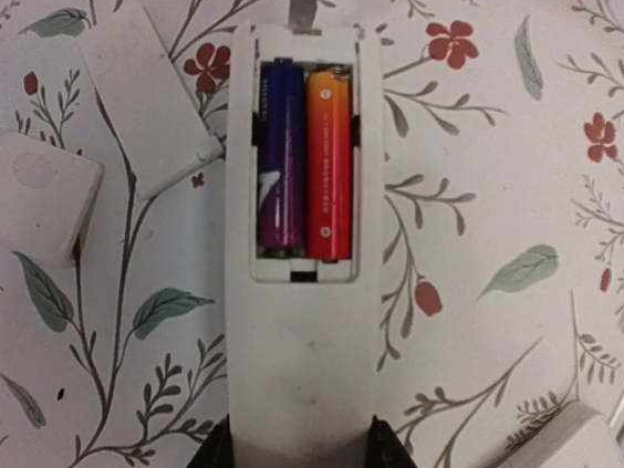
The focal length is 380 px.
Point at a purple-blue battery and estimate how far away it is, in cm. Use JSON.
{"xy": [282, 91], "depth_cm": 7.9}
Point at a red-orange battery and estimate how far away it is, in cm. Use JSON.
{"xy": [329, 92], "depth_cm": 7.9}
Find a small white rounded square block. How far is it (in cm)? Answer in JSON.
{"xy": [33, 194], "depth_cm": 9.6}
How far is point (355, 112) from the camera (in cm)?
8.1
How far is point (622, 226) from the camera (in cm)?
10.0
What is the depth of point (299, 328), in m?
0.082
